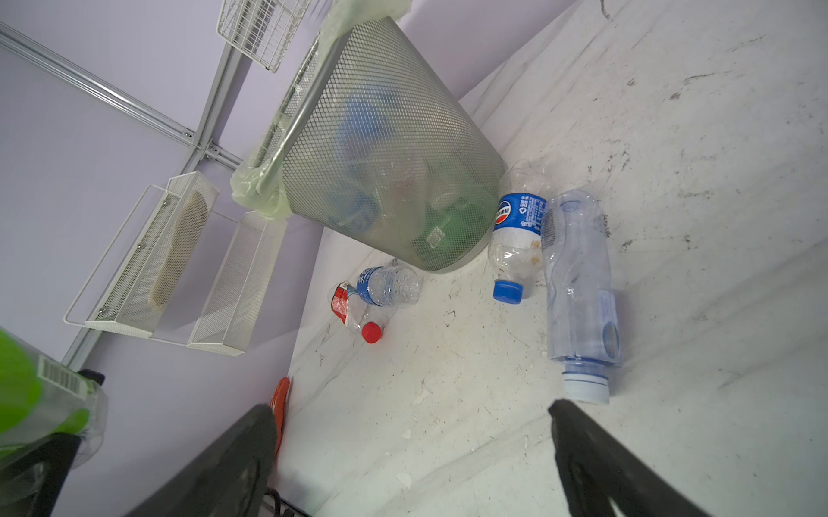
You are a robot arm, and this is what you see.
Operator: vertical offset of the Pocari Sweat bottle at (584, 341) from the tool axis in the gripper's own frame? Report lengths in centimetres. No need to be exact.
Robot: Down: 8 cm.
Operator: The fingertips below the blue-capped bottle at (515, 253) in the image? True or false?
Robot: True.
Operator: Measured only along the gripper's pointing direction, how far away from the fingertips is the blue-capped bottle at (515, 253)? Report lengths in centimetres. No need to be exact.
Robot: 22 cm.
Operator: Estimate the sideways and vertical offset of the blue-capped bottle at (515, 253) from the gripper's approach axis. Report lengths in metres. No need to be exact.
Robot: Right: 0.12 m, then down: 0.06 m.
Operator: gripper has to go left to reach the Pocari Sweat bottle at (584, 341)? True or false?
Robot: False.
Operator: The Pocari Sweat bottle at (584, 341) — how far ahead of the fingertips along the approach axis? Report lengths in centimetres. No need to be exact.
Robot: 11 cm.
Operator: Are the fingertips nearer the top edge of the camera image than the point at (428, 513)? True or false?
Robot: True.
